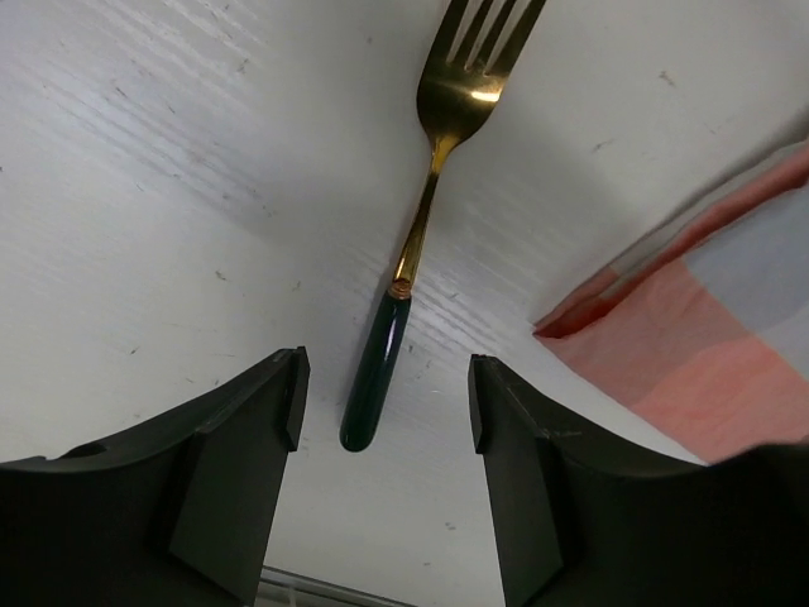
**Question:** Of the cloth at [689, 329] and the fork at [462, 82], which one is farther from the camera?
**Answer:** The cloth is farther.

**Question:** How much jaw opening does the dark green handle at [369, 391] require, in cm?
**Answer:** Roughly 1.3 centimeters.

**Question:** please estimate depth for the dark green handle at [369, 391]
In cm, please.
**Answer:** The depth is 19.8 centimeters.

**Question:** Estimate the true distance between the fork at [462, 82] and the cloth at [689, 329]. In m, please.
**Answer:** I'd say 0.127 meters.

